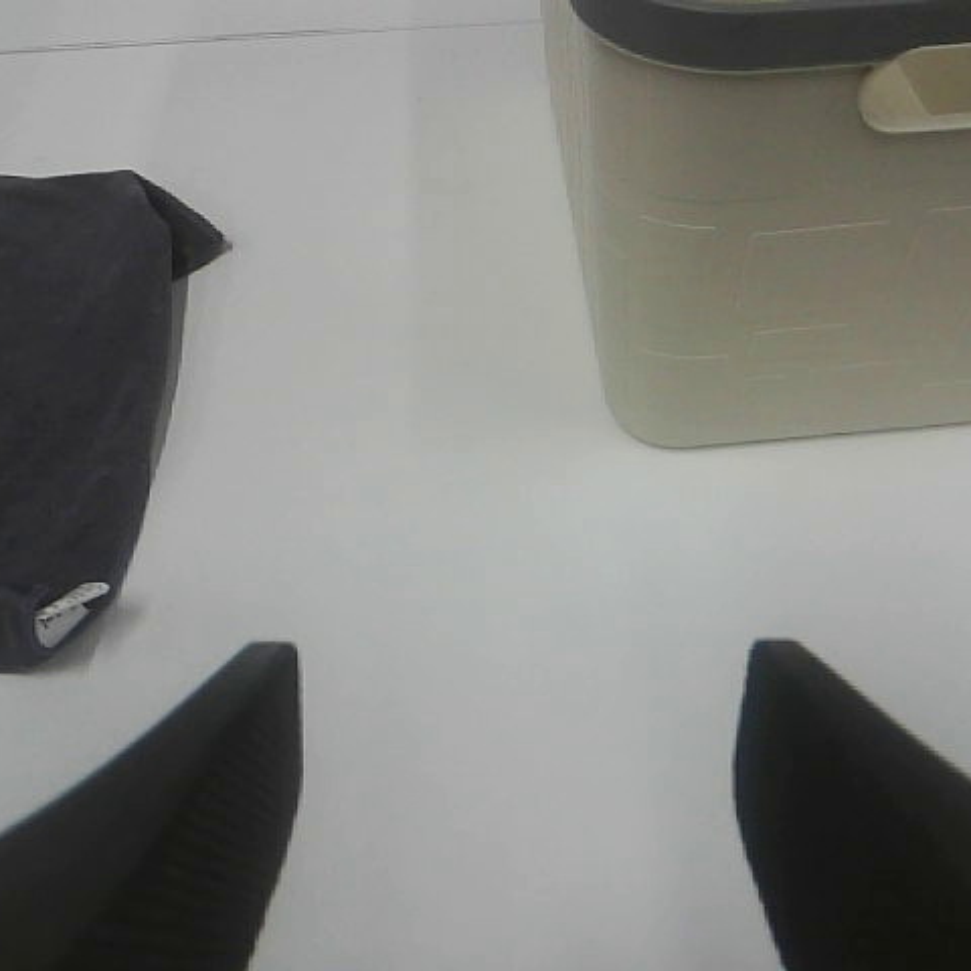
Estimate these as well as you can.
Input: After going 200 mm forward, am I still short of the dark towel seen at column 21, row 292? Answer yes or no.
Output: yes
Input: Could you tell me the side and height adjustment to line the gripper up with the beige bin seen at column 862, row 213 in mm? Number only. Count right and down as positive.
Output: (+108, -30)
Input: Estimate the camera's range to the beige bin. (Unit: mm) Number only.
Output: 308
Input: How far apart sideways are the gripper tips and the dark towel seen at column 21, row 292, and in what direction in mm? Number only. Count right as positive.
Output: -217
